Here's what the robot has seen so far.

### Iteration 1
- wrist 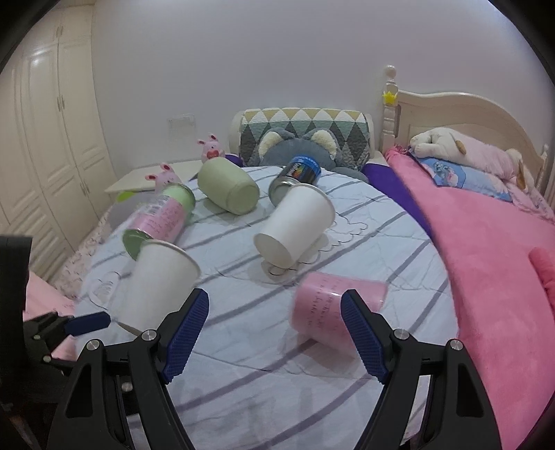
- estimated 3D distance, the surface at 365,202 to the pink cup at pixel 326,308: 25.7 centimetres
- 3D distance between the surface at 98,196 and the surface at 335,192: 197.8 centimetres
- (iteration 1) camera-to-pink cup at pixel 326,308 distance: 14.2 centimetres

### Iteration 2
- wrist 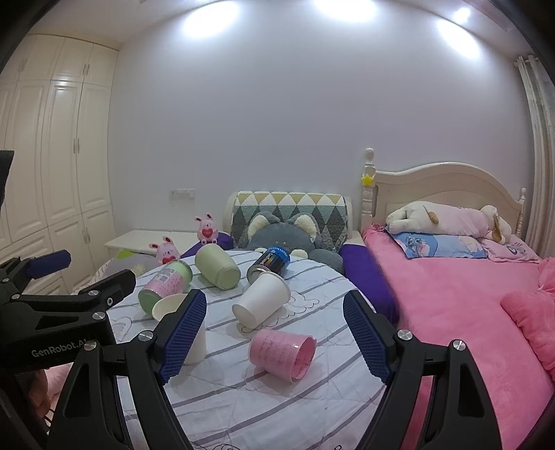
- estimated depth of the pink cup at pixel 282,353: 21.7 centimetres
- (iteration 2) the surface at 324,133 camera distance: 112.5 centimetres
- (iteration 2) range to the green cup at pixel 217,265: 42.3 centimetres
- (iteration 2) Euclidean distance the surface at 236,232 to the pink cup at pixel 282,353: 102.2 centimetres
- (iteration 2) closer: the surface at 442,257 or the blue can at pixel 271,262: the blue can at pixel 271,262
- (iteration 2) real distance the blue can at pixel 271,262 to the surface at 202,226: 72.1 centimetres
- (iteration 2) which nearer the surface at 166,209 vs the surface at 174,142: the surface at 174,142
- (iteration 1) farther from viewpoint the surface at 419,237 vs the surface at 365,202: the surface at 365,202
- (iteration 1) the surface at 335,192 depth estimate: 36.4 centimetres
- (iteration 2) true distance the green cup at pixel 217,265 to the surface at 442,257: 102.4 centimetres
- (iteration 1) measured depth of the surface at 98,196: 139.7 centimetres
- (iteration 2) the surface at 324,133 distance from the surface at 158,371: 129.9 centimetres
